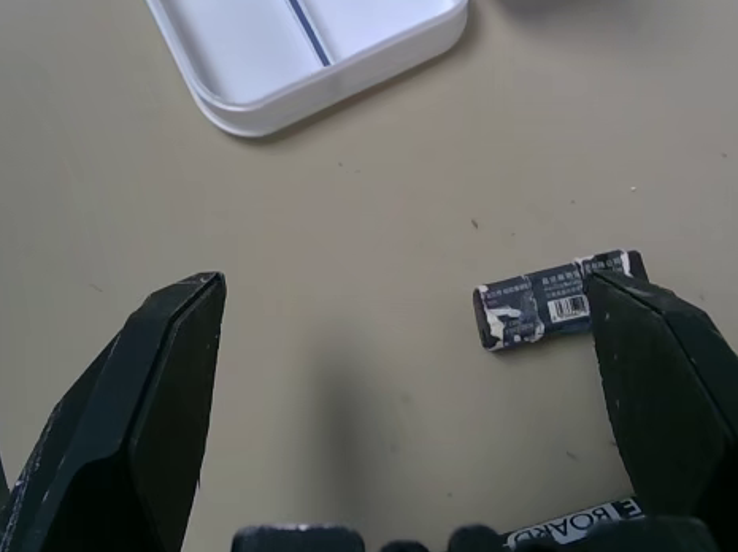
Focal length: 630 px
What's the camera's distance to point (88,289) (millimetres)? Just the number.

179

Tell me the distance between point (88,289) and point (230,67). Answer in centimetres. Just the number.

7.9

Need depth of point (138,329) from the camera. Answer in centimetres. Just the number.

9.4

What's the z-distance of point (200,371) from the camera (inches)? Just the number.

4.2

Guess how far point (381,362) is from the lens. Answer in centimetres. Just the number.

17.0

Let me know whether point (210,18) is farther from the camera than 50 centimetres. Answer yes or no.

No.

